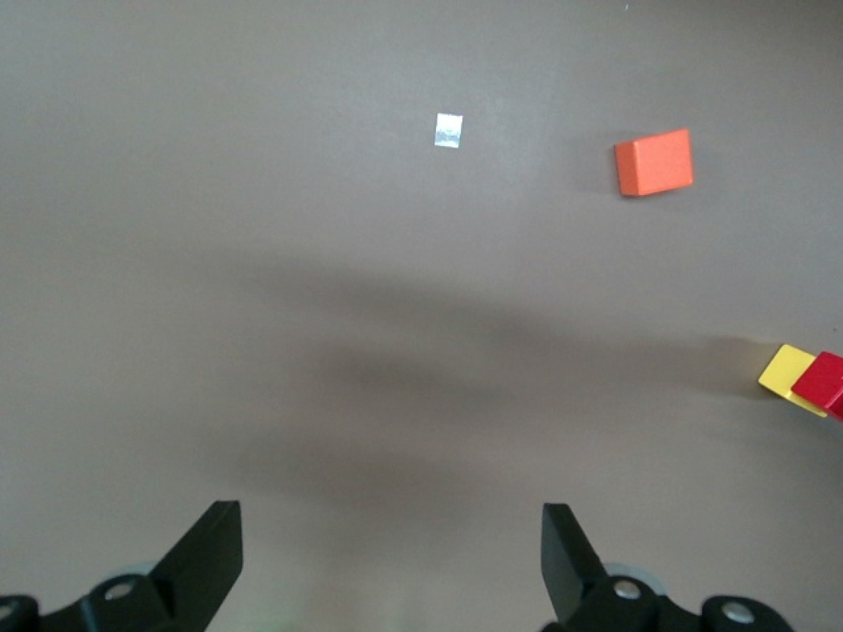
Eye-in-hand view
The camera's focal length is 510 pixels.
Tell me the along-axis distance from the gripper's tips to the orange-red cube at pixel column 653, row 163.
30.8 centimetres
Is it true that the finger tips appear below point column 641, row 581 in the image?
No
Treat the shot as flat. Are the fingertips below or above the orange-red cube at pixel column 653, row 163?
Below
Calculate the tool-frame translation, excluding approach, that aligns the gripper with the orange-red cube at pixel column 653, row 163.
Right 21.5 centimetres and up 17.8 centimetres
